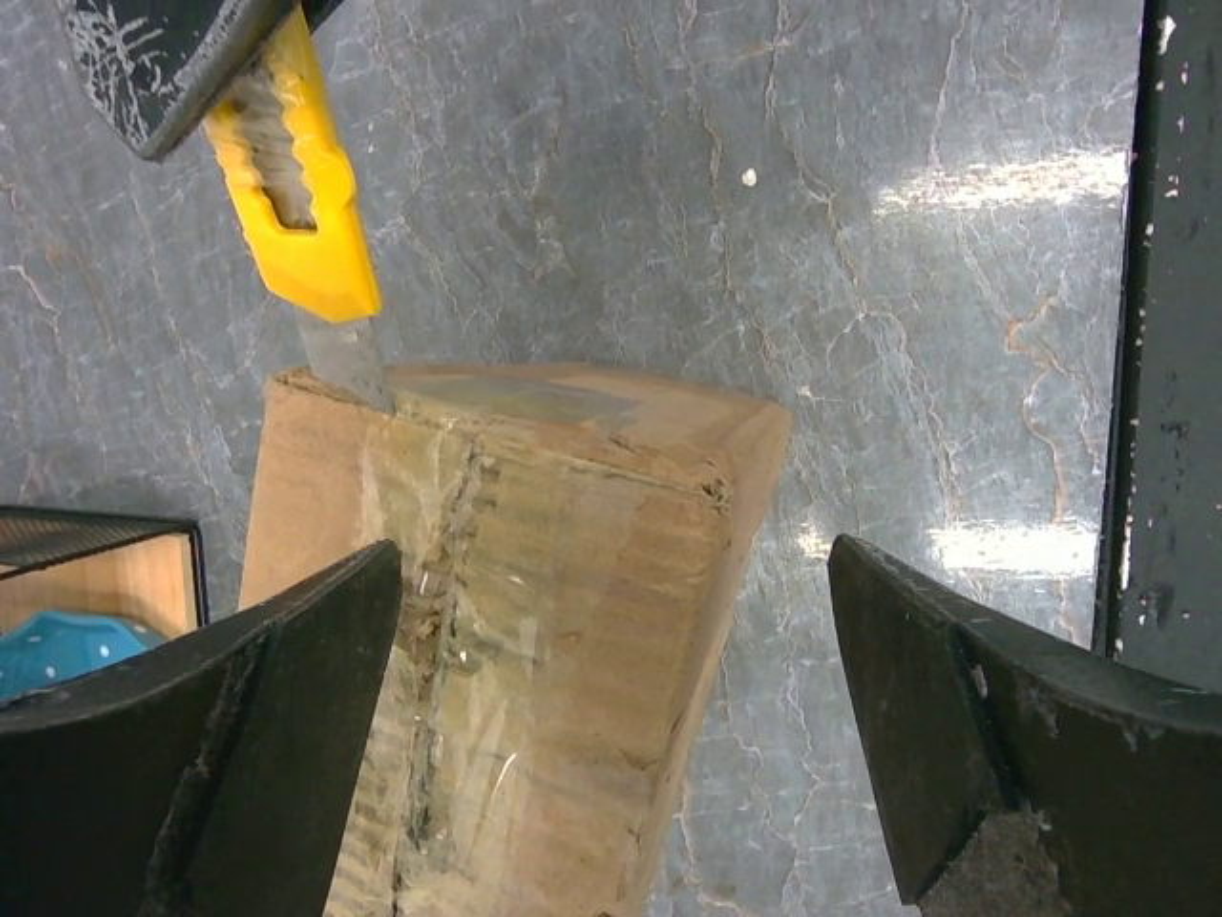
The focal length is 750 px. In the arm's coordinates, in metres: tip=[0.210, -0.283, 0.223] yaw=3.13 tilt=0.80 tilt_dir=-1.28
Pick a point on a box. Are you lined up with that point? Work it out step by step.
Box: at (569, 511)
Spot straight below the gripper: (613, 555)
Offset right in the image ≈ -0.004 m
Offset up in the image ≈ 0.011 m
Image right, in the arm's axes = (cos(yaw), sin(yaw)) = (cos(3.13), sin(3.13)) = (-1.000, 0.012)
Image up, in the arm's axes = (-sin(yaw), cos(yaw)) = (-0.012, -1.000)
Move = offset right × image right + offset up × image up = -0.004 × (-1.000, 0.012) + 0.011 × (-0.012, -1.000) = (0.004, -0.011) m
Target = tip + move = (0.210, -0.283) + (0.004, -0.011) = (0.214, -0.294) m
Length of the move = √(0.004² + (-0.011)²) = 0.012 m
Lined up (within 0.02 m)? 0.012 < 0.02, so yes
